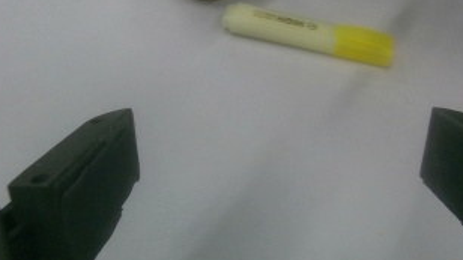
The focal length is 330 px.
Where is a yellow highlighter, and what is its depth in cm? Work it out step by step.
Location: (308, 36)
Edge pixels: (223, 15), (392, 51)
Size in the image = √((392 - 223)² + (51 - 15)²) = 173 px
Physical size ≈ 12.0 cm
Distance = focal length · physical size / size in the image = 330 · 12.0 / 173 = 22.9 cm
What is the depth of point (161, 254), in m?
0.148
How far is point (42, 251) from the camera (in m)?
0.061
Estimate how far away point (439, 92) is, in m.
0.217
